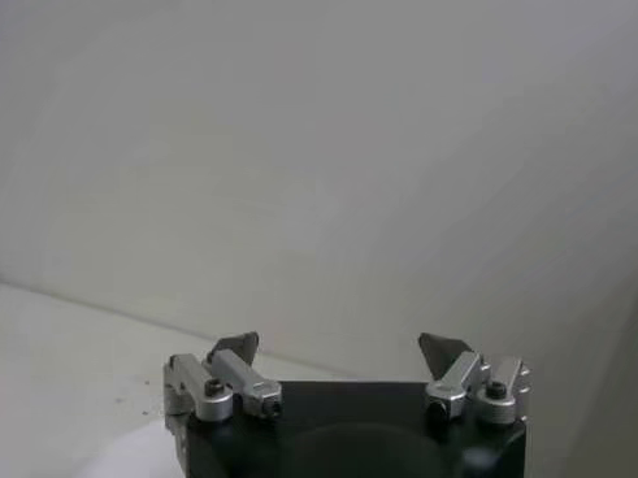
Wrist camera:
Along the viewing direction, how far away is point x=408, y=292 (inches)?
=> About 23.1 inches
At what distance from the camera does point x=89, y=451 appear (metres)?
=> About 0.337 metres
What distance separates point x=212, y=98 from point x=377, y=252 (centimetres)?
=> About 30.3 centimetres
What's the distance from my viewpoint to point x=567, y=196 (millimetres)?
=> About 559 millimetres
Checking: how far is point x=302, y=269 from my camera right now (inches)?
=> About 23.2 inches
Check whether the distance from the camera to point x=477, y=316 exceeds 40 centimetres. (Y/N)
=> Y
